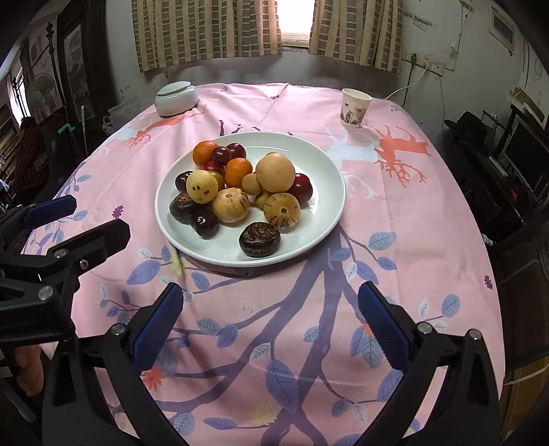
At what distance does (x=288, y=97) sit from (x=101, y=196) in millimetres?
548

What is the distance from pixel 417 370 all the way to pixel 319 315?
0.520ft

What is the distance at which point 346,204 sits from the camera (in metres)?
0.286

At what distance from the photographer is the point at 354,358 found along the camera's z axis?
16.1 cm

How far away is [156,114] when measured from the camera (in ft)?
1.767

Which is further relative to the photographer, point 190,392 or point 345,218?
point 345,218

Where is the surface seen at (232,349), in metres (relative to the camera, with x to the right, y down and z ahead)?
(-0.037, 0.119, 0.175)

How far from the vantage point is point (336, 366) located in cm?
15.9

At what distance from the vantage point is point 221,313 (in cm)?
19.7

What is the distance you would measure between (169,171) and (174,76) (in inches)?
49.14

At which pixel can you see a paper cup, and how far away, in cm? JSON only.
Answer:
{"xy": [356, 107], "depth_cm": 39.5}

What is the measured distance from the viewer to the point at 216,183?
0.237 m

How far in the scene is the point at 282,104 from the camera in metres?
0.516

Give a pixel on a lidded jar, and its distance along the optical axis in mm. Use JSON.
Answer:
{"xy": [175, 95], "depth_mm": 479}

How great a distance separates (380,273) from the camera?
218 mm

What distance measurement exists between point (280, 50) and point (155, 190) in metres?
1.059

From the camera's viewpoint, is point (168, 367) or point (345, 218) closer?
point (168, 367)

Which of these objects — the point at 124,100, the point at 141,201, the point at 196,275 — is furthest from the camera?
the point at 124,100

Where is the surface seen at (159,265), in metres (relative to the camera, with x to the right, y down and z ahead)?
(-0.137, 0.050, 0.228)
